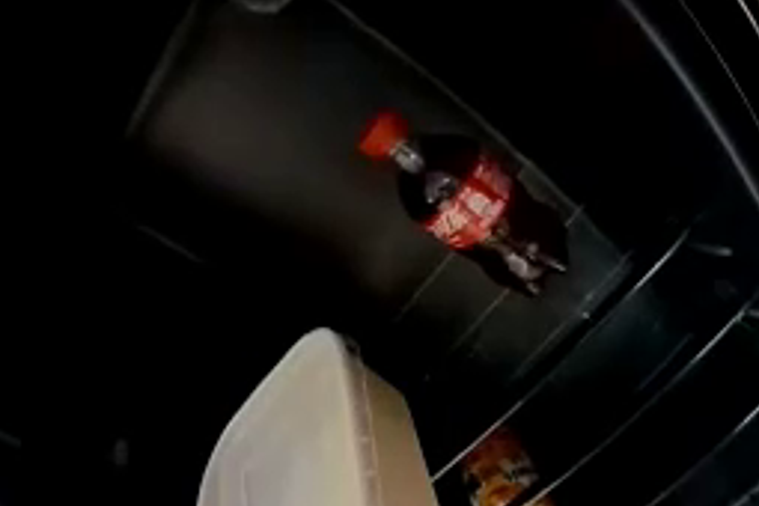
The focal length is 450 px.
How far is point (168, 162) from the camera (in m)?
0.44
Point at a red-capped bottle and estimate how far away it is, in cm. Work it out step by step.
Position in the image: (462, 194)
Opposite edges: (438, 236), (494, 159)
Size in pixels = sqrt((494 - 438)**2 + (236 - 159)**2) = 95 px
True size ~ 6.2 cm
Distance from the camera = focal length * true size / size in pixels = 450 * 6.2 / 95 = 29.4 cm
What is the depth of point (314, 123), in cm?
42.8
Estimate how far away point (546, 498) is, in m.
0.37
